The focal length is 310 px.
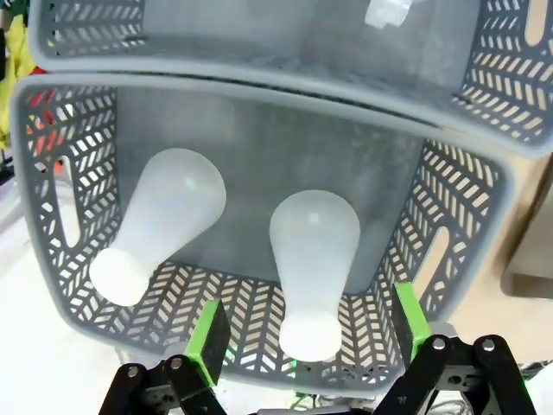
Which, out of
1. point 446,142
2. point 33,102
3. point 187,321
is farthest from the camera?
point 187,321

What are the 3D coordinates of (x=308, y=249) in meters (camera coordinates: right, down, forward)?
(0.023, 0.028, 0.233)

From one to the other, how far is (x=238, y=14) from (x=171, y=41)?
0.062m

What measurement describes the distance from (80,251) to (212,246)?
136mm

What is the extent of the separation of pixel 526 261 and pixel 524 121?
0.806 feet

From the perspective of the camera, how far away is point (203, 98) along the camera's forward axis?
9.88 inches

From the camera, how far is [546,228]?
27.1cm

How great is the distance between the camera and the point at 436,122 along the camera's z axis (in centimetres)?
12.5

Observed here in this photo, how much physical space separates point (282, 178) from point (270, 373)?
0.561ft

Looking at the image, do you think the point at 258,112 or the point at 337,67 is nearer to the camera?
the point at 337,67

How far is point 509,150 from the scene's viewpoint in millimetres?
124

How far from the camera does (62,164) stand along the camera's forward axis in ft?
0.735

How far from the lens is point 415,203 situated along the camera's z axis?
0.257 m

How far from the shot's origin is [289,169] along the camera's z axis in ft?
0.901

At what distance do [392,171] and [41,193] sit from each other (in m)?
0.292

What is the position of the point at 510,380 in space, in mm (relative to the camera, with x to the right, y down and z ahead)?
(70, 51, 66)

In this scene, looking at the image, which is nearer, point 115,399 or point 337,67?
point 115,399

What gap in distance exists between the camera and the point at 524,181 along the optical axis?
0.253 m

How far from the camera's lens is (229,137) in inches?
10.47

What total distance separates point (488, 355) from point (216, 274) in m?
0.292

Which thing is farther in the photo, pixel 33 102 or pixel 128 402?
pixel 33 102

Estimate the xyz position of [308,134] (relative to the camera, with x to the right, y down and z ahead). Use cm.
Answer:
(2.5, -6.6, 25.8)

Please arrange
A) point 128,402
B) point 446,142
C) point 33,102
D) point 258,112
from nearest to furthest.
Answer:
1. point 128,402
2. point 446,142
3. point 33,102
4. point 258,112
